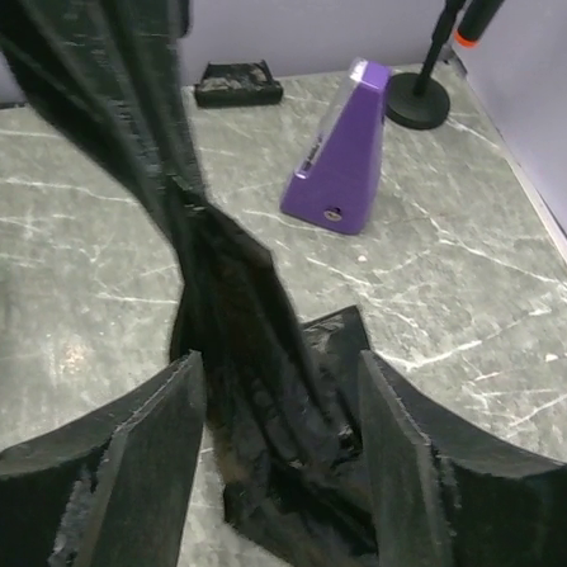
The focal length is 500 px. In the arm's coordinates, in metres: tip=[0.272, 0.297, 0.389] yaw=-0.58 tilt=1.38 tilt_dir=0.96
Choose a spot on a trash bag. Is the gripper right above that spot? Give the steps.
Trash bag: at (93, 62)
Spot straight below the gripper: (280, 364)
Gap right in the image ≈ -0.049 m
Gap up in the image ≈ 0.046 m
Image right, in the arm's axes = (cos(yaw), sin(yaw)) = (cos(-0.58), sin(-0.58)) = (0.836, -0.548)
Image up, in the arm's axes = (-sin(yaw), cos(yaw)) = (0.548, 0.836)
Move = gap right × image right + gap up × image up = -0.049 × (0.836, -0.548) + 0.046 × (0.548, 0.836) = (-0.016, 0.065) m
New position = tip + move = (0.272, 0.297) + (-0.016, 0.065) = (0.256, 0.362) m
Length of the move = √((-0.016)² + 0.065²) = 0.067 m
Lined up (within 0.02 m)? 0.067 ≥ 0.02, so no
